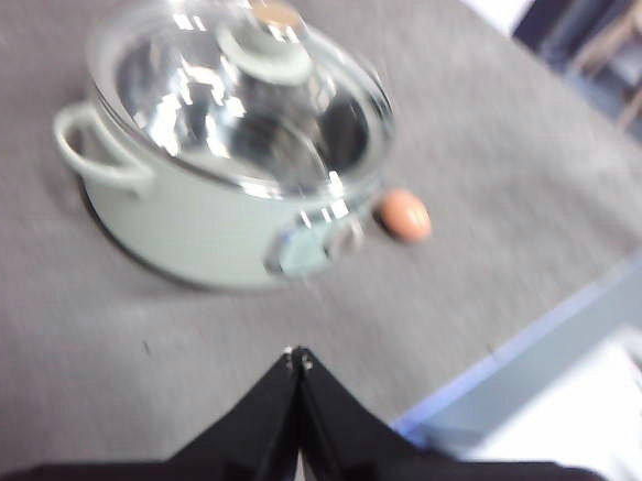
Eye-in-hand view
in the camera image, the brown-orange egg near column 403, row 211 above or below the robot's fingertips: above
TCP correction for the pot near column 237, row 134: 0.061 metres to the left, 0.018 metres up
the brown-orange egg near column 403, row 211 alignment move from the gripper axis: 0.113 metres to the right, 0.063 metres down
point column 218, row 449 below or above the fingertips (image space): below
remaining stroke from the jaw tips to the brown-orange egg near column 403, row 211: 0.407 metres
